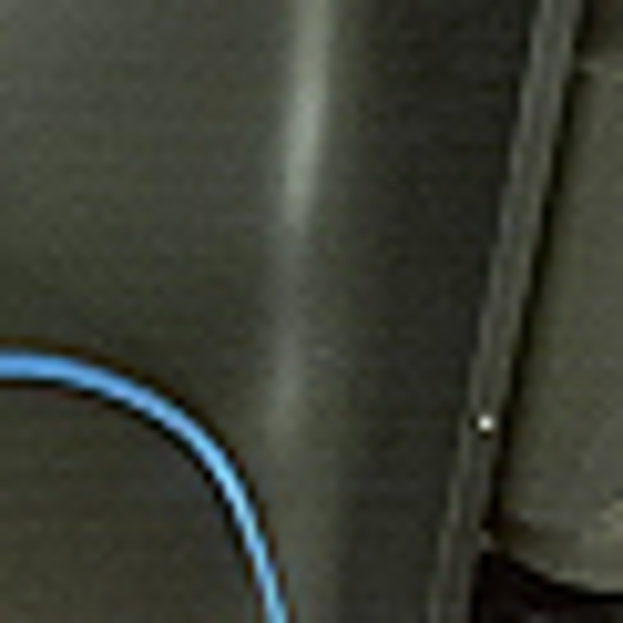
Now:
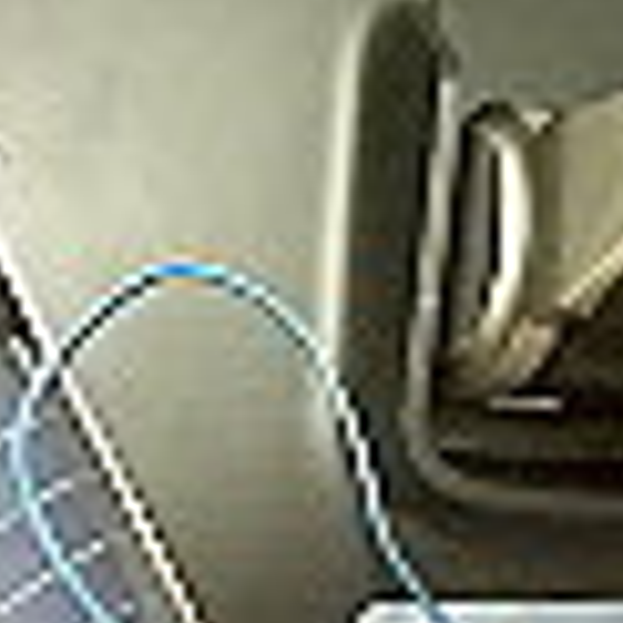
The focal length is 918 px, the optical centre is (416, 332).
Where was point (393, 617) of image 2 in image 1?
out of view
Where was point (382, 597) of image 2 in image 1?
out of view
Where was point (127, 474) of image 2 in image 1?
out of view
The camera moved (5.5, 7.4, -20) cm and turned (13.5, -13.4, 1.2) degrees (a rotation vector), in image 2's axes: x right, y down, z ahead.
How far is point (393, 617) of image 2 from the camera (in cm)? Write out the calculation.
In image 1: out of view, so can't triangulate
Depth ≈ 39.3 cm
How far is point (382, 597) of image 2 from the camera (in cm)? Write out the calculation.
In image 1: out of view, so can't triangulate
Depth ≈ 39.6 cm
